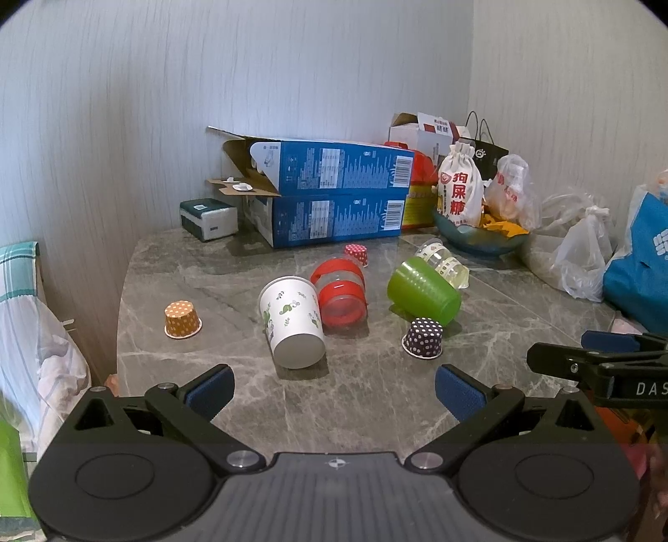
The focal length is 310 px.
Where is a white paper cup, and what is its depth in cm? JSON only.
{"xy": [292, 321], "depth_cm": 29.1}
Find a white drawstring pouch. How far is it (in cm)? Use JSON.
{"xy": [459, 186], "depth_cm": 58.2}
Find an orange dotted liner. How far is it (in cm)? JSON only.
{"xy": [182, 320], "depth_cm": 32.6}
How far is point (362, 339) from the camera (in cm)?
36.0
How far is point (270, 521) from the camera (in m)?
0.043
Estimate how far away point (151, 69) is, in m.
0.460
